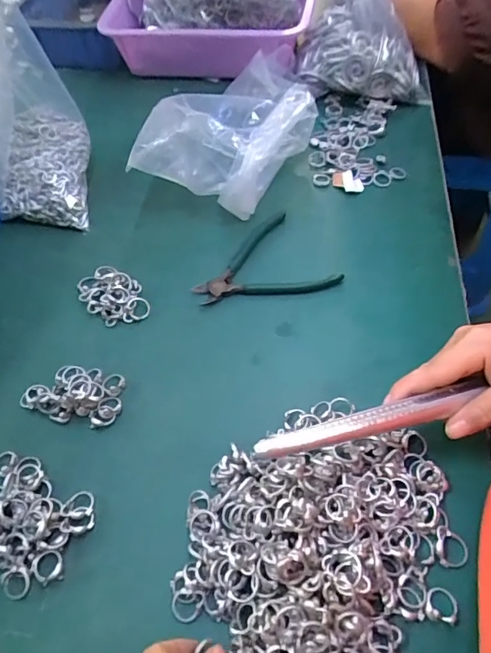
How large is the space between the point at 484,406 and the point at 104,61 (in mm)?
750

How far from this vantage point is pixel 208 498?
0.36m

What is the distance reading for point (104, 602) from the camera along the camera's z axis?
34.0cm

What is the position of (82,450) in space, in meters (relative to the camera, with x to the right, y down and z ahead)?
(-0.138, 0.105, 0.397)

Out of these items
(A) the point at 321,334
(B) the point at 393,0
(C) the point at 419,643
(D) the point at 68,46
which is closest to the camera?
(C) the point at 419,643

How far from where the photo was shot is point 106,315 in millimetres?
476

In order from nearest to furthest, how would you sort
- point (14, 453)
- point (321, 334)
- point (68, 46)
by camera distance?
point (14, 453), point (321, 334), point (68, 46)

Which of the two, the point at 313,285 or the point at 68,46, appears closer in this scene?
the point at 313,285

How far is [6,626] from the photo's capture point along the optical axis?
1.072ft

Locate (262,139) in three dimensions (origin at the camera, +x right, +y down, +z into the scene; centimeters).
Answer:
(1.7, -19.3, 48.3)

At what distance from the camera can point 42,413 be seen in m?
0.42

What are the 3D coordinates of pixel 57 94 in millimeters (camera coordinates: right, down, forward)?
(-231, -285, 576)

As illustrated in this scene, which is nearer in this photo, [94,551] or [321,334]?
[94,551]

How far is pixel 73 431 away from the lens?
0.41 meters

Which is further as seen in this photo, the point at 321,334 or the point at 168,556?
the point at 321,334

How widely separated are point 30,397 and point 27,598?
16.1cm

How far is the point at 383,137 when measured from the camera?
0.59 meters

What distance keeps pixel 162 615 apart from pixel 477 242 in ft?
3.28

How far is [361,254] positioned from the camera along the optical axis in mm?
497

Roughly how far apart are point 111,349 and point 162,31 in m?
0.47

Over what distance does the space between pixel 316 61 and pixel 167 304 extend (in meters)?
0.38

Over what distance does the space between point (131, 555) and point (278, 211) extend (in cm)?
38.0

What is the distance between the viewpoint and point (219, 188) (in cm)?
53.4
